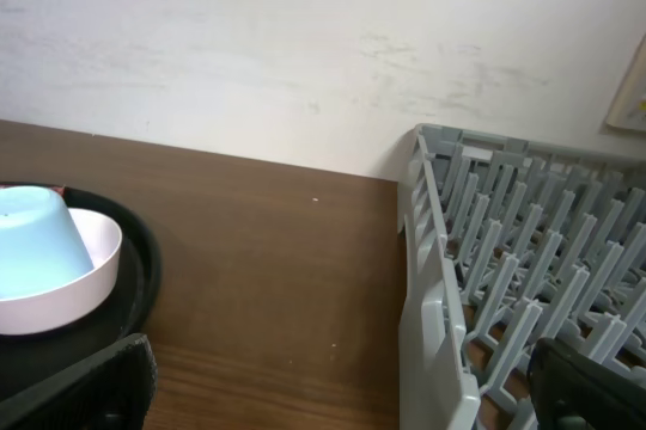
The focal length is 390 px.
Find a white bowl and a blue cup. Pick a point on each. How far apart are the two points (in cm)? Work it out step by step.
White bowl: at (30, 314), depth ≈ 26.2 cm
Blue cup: at (30, 257), depth ≈ 25.9 cm
Gap in the image plane ≈ 4.0 cm
Depth gap = 26.2 − 25.9 = 0.3 cm
Straight-line distance = √(gap in the image plane² + depth gap²) = √(4.0² + 0.3²) = 4.0 cm
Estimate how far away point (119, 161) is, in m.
0.556
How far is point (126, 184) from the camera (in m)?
0.504
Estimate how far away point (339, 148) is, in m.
0.605
